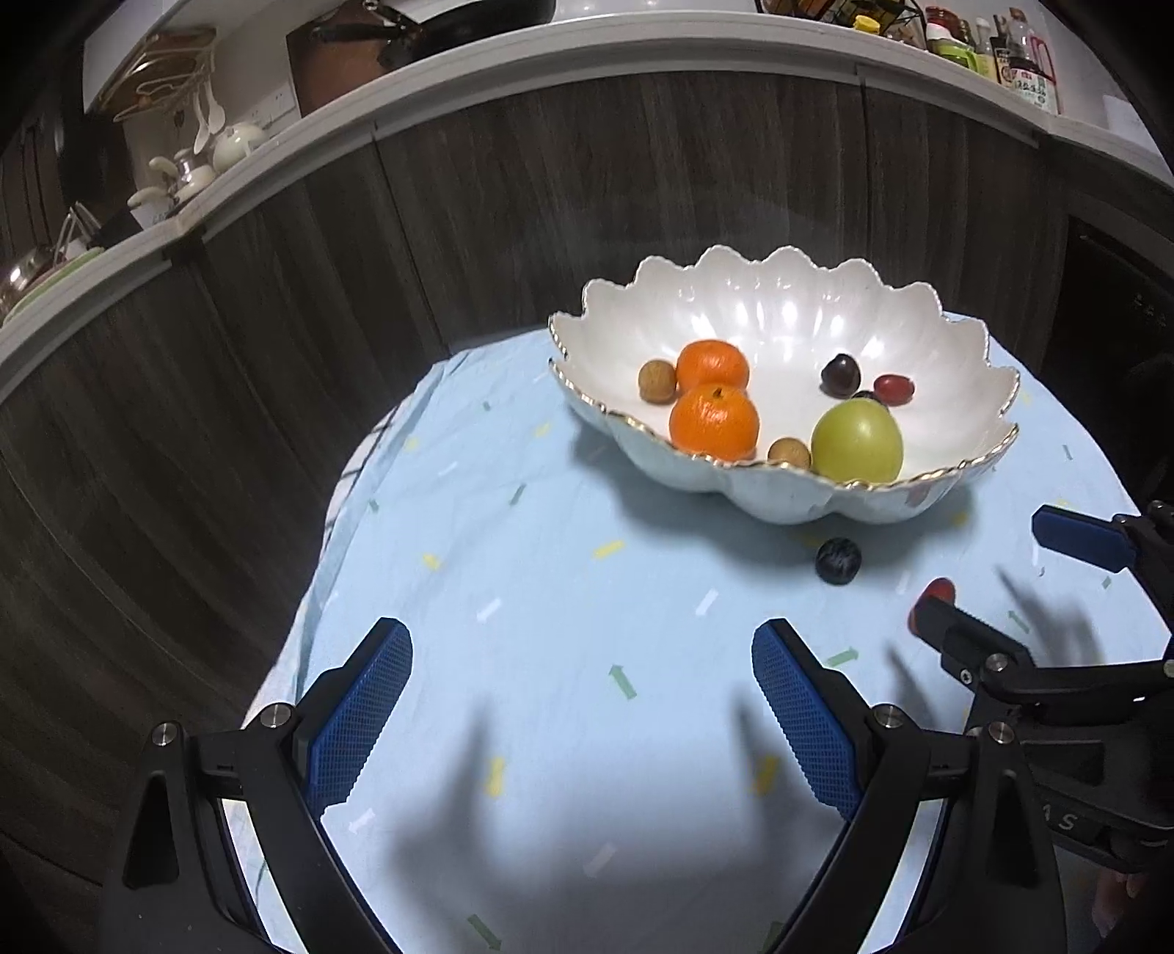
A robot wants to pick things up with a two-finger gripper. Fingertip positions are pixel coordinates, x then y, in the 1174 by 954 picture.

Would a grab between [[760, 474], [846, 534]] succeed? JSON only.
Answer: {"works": false, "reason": "misses"}

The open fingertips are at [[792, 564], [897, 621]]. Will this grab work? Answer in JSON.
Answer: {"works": false, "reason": "slips"}

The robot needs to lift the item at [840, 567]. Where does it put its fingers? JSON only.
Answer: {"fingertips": [[795, 547], [875, 583]]}

